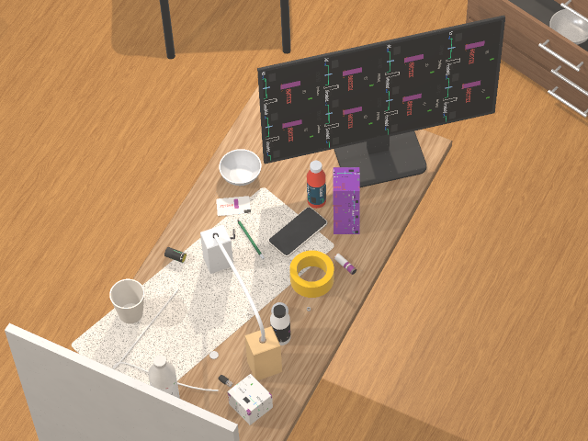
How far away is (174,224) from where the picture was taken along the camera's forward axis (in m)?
4.604

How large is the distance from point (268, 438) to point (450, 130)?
1739mm

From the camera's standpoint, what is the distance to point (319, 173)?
451.5 centimetres

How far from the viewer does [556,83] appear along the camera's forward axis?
5692mm

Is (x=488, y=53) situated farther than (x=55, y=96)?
No

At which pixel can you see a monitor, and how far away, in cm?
(380,97), 449.5 cm

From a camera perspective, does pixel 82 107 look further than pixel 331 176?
Yes

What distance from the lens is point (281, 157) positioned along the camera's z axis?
459.5 cm

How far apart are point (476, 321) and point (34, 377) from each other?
1674 mm

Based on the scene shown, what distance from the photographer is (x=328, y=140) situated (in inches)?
180.51

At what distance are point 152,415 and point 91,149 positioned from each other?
191.8cm

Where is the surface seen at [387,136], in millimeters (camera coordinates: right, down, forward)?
(241, -217, 4638)

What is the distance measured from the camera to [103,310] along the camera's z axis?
5351 mm

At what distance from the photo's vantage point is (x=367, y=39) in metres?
5.908

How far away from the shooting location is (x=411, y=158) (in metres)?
4.690

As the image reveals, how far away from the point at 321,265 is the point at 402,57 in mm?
560

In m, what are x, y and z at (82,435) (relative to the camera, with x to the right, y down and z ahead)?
(-0.496, 0.505, 4.205)

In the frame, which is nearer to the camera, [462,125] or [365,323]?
[365,323]
